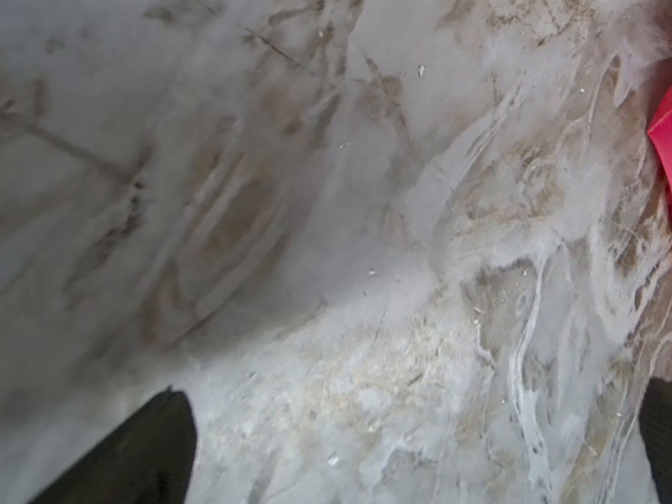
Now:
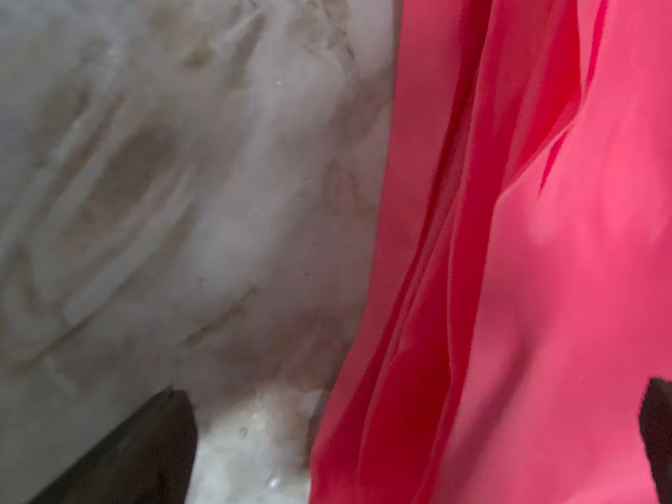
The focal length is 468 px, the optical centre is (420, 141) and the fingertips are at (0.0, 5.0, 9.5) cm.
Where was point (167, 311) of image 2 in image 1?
[263, 313]
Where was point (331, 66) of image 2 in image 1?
[387, 131]
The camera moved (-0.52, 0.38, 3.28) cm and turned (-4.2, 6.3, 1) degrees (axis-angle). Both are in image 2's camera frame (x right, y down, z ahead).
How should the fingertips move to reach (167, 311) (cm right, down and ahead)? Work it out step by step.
Same point in image 1: (263, 313)
Lens distortion: small
Without the rotation = (263, 313) rotated by (4.2, -6.3, -1) degrees = (211, 285)
Parallax in x = 211 - 167 = 44 px
Pixels from centre = 211 - 420 = -209 px
Depth = (focal length * move right - pixels from centre * move ahead) / parallax = (468 * (-0.52) - (-209) * 3.28) / 44 = (-243.36 - (-685.52)) / 44 = 442.16 / 44 = 10.0 cm
Right of the camera ~ -5.4 cm
Down from the camera ~ 3.4 cm
From the fingertips = (right, down, depth) - fingertips = (-5.4, 3.4, 10.0) - (0.0, 5.0, 9.5) = (-5.4, -1.6, 0.5) cm
Between the fingers? no
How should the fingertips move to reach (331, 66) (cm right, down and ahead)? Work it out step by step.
Same point in image 1: (387, 131)
Lens distortion: small, but non-square pixels can throw off triangulation
Depth by eye ~ 11.9 cm
Right of the camera = (x - centre x) * depth / focal length = (331 - 420) * 11.9 / 468 = -2.3 cm
Down from the camera = (y - centre y) * depth / focal length = (66 - 141) * 11.9 / 468 = -1.9 cm
From the fingertips = (right, down, depth) - fingertips = (-2.3, -1.9, 11.9) - (0.0, 5.0, 9.5) = (-2.3, -6.9, 2.4) cm
Between the fingers? no
